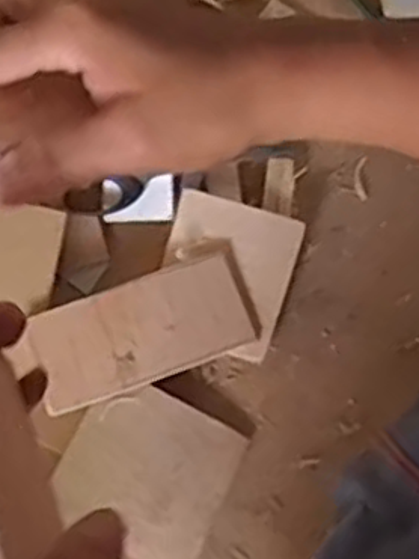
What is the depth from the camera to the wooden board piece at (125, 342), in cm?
52.1
